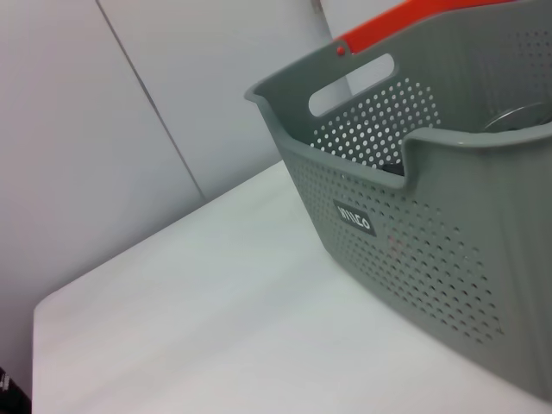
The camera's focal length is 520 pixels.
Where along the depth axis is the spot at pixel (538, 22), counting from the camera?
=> About 18.6 inches.
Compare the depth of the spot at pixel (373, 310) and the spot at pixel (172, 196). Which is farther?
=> The spot at pixel (172, 196).
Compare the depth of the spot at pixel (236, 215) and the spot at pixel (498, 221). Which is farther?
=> The spot at pixel (236, 215).
